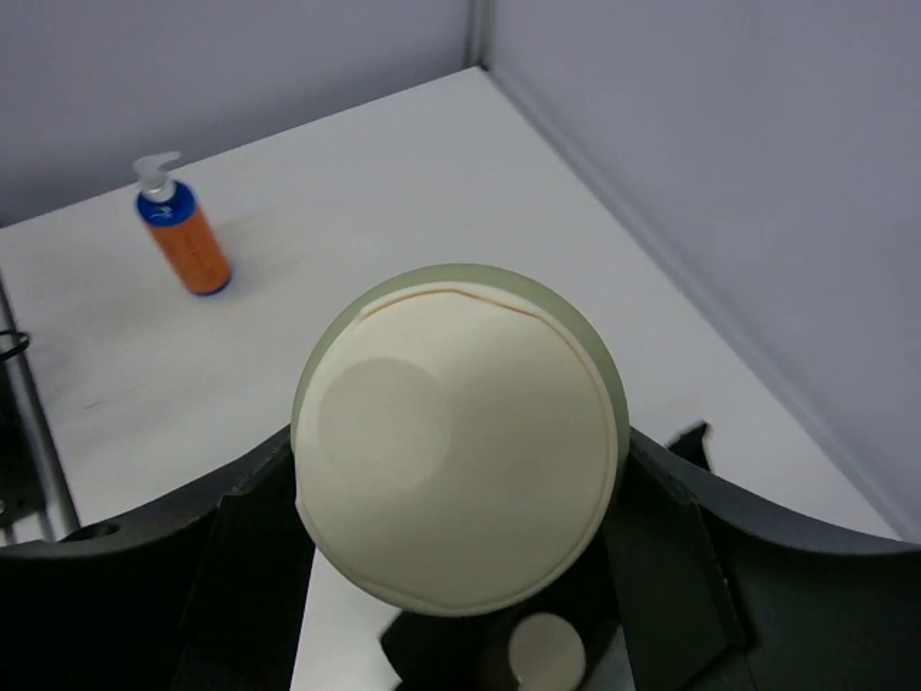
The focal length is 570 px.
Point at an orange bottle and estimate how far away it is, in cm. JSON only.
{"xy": [167, 208], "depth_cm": 53.4}
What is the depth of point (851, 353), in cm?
56.7
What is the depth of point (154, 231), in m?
0.545
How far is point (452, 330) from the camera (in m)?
0.090
